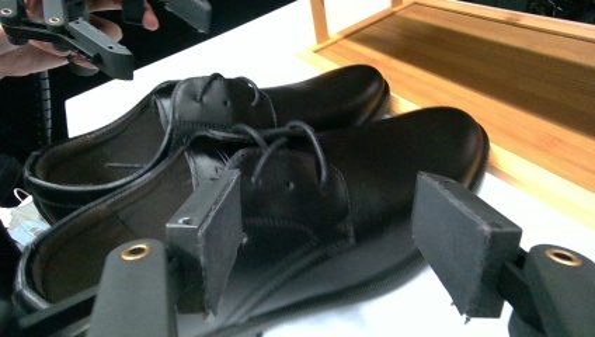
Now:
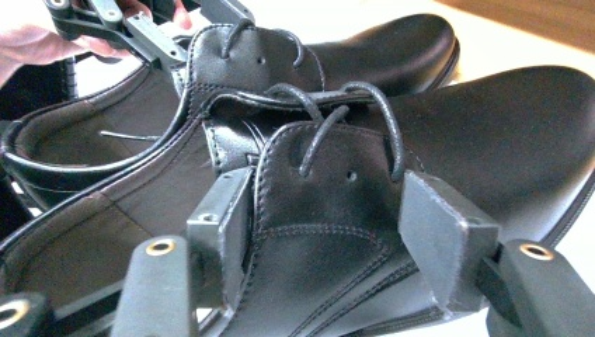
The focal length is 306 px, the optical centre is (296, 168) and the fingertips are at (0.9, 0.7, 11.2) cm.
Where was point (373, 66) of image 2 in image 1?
[318, 105]
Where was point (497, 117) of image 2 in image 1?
[402, 145]
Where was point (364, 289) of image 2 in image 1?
[299, 267]
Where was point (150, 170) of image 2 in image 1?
[144, 187]
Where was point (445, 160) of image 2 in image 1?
[361, 174]
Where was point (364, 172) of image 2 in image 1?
[299, 182]
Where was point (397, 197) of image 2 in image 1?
[324, 200]
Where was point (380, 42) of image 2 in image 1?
[324, 87]
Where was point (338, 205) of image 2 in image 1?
[280, 205]
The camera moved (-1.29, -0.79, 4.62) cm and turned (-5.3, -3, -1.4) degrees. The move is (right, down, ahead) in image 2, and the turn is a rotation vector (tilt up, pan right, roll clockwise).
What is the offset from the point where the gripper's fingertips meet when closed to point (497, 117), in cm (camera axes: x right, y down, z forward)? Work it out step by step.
Match in image 1: (402, 145)
Lens distortion: small
With the camera's turn undone = (402, 145) rotated by (5.3, 3, 1.4) degrees = (423, 118)
Shift in x = 423 - 497 = -74 px
Pixels from centre = 423 - 296 = 127 px
Depth = (focal length · move right - pixels from centre · move ahead) / shift = (306 · (-1.29) - 127 · 4.62) / (-74) = (-394.74 - 586.74) / (-74) = -981.48 / (-74) = 13.3 cm
Right of the camera = (x - centre x) · depth / focal length = (497 - 296) · 13.3 / 306 = 8.7 cm
Down from the camera = (y - centre y) · depth / focal length = (117 - 168) · 13.3 / 306 = -2.2 cm
Offset = (right, down, depth) - fingertips = (8.7, -2.2, 13.3) - (0.9, 0.7, 11.2) = (7.8, -2.9, 2.1) cm
Would closing now pinch that exact spot? no
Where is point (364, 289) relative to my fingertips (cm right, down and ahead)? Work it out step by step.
Match in image 1: (299, 267)
Lens distortion: small
With the camera's turn undone = (299, 267) rotated by (5.3, 3, 1.4) degrees = (313, 237)
Shift in y = 237 - 289 = -52 px
Pixels from centre = 237 - 168 = 69 px
Depth = (focal length · move down - pixels from centre · move ahead) / shift = (306 · (-0.79) - 69 · 4.62) / (-52) = (-241.74 - 318.78) / (-52) = -560.52 / (-52) = 10.8 cm
Right of the camera = (x - centre x) · depth / focal length = (364 - 296) · 10.8 / 306 = 2.4 cm
Down from the camera = (y - centre y) · depth / focal length = (289 - 168) · 10.8 / 306 = 4.3 cm
Offset = (right, down, depth) - fingertips = (2.4, 4.3, 10.8) - (0.9, 0.7, 11.2) = (1.5, 3.6, -0.4) cm
Would closing now pinch that exact spot? no
